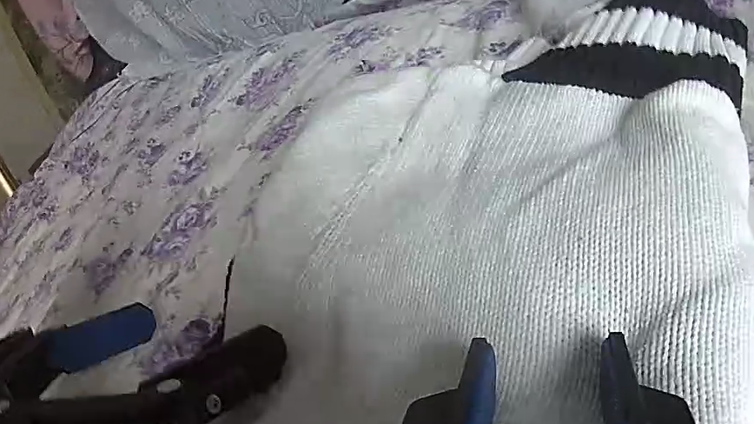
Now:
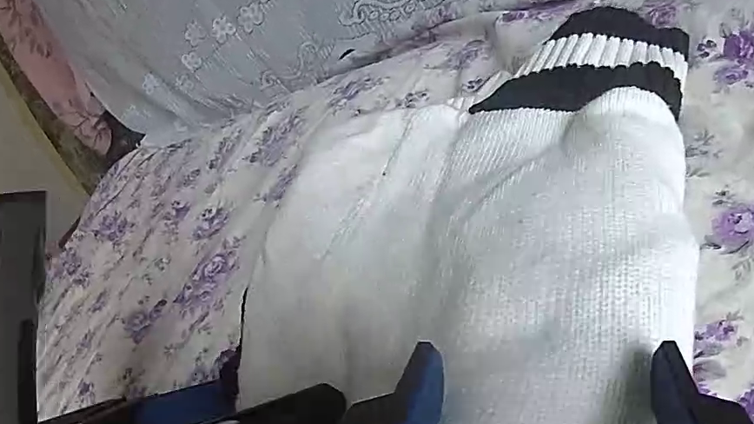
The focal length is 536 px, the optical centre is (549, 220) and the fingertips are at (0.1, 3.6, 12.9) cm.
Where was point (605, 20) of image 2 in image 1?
out of view
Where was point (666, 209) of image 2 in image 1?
[737, 227]
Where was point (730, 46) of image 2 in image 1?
out of view
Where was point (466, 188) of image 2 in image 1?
[501, 168]
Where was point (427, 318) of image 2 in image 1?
[450, 315]
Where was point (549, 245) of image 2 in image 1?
[608, 249]
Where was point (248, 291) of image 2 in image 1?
[236, 258]
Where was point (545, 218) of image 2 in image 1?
[603, 217]
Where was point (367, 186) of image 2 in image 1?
[380, 151]
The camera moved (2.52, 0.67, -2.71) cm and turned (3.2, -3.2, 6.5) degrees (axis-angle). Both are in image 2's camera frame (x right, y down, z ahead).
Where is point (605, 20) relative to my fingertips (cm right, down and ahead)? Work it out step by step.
In image 1: out of view, so can't triangulate
Estimated depth: about 25.5 cm
Right of the camera: about 2.8 cm
Down from the camera: about -10.1 cm
From the fingertips = (right, down, depth) - fingertips = (2.8, -10.1, 25.5) - (0.1, 3.6, 12.9) = (2.7, -13.7, 12.6) cm
If I closed now, would that point be between the fingertips? no
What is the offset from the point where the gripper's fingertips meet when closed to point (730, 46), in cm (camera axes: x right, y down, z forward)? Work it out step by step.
In image 1: out of view, so can't triangulate
Estimated depth: about 24.8 cm
Right of the camera: about 9.1 cm
Down from the camera: about -8.7 cm
From the fingertips = (right, down, depth) - fingertips = (9.1, -8.7, 24.8) - (0.1, 3.6, 12.9) = (9.0, -12.3, 11.9) cm
If I closed now, would that point be between the fingertips? no
